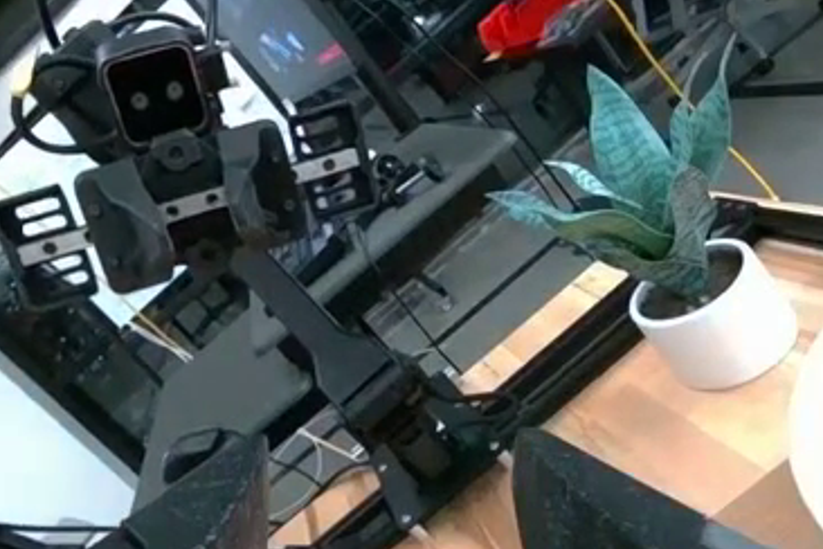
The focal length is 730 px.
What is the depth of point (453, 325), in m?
3.179
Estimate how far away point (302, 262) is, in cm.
108.2
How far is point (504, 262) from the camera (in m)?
3.307
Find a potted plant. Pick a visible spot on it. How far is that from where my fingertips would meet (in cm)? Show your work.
Where the fingertips would meet: at (392, 463), depth ≈ 10.9 cm
Potted plant: at (711, 313), depth ≈ 53.1 cm
Forward = object depth − fingertip depth = 53.1 − 10.9 = 42.2 cm
Right of the fingertips ≈ 27.5 cm
Down from the fingertips ≈ -3.7 cm
Straight-line distance = √(forward² + right² + down²) = √(42.2² + 27.5² + (-3.7)²) = 50.5 cm
